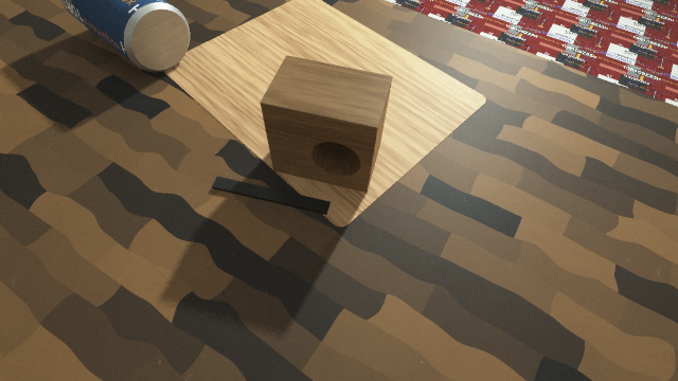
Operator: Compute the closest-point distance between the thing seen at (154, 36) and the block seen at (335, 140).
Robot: 14.5 centimetres.
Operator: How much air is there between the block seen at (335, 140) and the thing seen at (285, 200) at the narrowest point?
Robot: 1.8 centimetres.
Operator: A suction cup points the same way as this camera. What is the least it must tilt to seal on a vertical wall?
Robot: 56°.
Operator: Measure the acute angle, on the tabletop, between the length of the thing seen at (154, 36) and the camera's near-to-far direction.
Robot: 52°.
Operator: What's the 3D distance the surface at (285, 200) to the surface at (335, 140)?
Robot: 6.7 centimetres.
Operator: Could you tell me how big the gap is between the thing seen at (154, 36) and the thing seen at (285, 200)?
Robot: 14.4 centimetres.
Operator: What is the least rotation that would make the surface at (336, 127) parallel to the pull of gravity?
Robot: 0°.
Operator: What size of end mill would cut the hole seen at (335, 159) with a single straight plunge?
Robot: 3.8 centimetres.
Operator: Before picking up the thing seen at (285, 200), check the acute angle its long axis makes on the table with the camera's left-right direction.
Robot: 14°.
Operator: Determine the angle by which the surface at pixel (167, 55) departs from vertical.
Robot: 0°.
